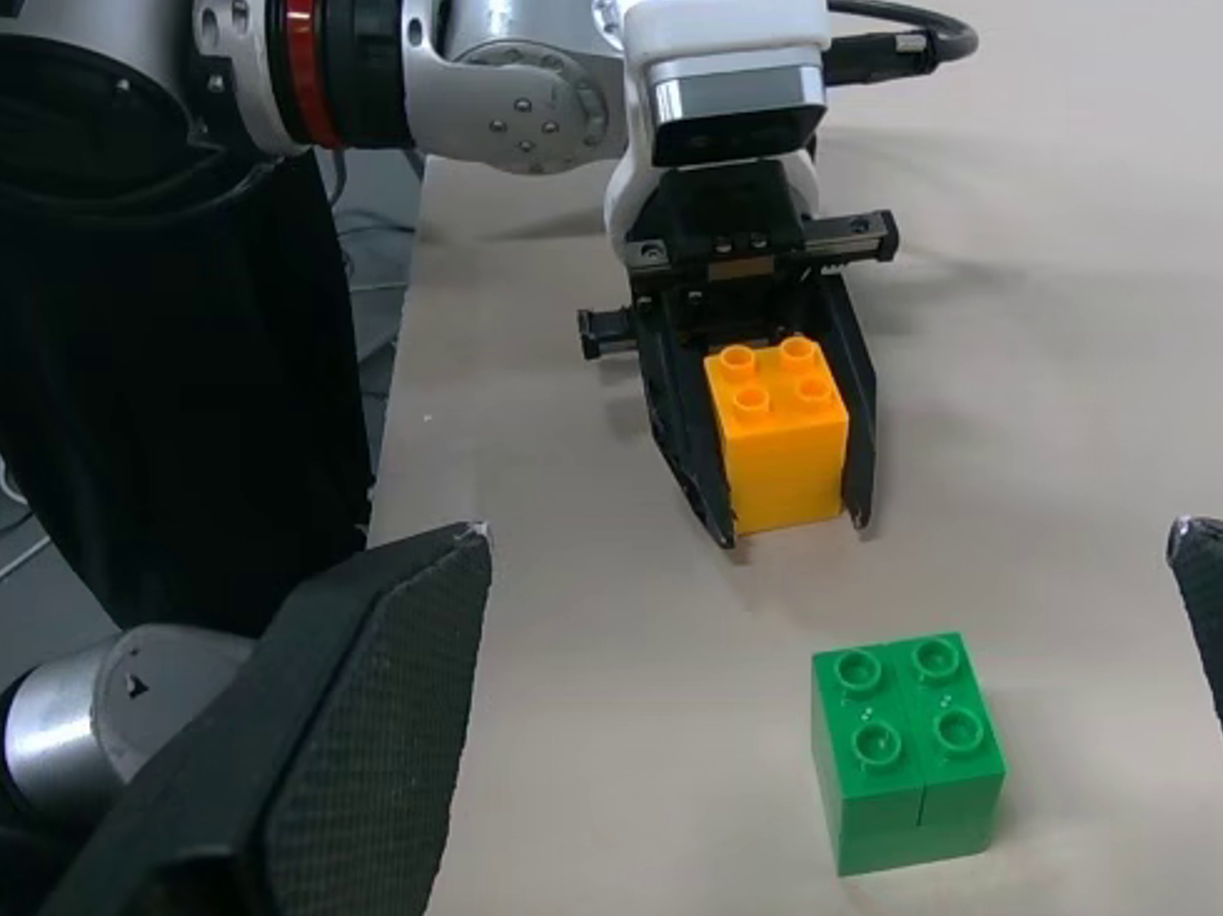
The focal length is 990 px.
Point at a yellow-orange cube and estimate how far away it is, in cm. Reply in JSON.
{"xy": [777, 400], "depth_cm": 24.0}
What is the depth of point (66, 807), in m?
0.31
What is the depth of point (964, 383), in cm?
29.3
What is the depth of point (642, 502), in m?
0.27
